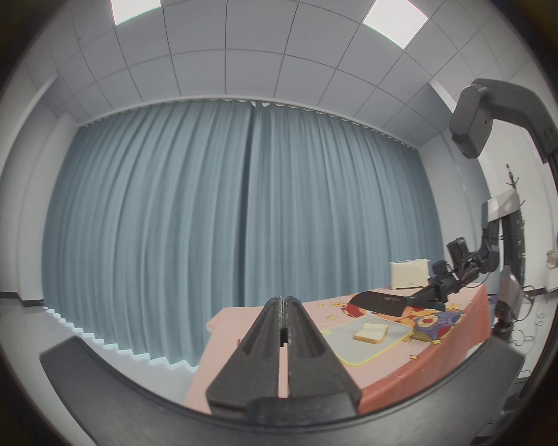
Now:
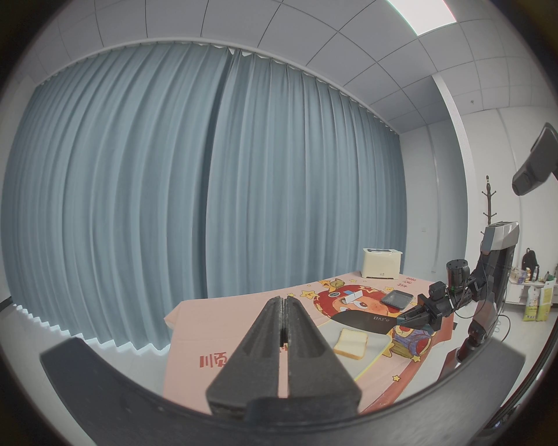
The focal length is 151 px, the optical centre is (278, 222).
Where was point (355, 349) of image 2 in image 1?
[375, 334]
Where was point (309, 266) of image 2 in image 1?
[343, 288]
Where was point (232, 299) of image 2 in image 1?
hidden
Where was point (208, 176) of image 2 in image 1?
[246, 209]
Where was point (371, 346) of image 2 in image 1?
[391, 333]
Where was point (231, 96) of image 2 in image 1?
[259, 142]
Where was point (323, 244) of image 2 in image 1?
[355, 266]
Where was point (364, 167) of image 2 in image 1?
[386, 188]
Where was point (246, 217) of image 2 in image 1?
[280, 243]
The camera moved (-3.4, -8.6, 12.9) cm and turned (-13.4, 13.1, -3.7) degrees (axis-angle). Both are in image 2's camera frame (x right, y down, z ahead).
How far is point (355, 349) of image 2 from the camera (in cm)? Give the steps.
In image 1: (375, 334)
Lens distortion: too large to triangulate
Depth ≈ 28.2 cm
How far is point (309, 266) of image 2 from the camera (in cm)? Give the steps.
In image 1: (343, 288)
Lens distortion: too large to triangulate
Depth ≈ 138.3 cm
